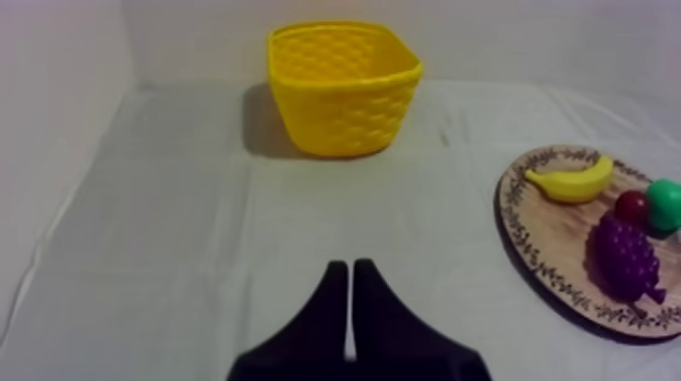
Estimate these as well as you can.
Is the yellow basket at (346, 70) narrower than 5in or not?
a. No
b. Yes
a
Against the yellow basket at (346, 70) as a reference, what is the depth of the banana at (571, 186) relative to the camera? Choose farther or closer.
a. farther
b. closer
b
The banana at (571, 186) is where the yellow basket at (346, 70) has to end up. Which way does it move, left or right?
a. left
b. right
b
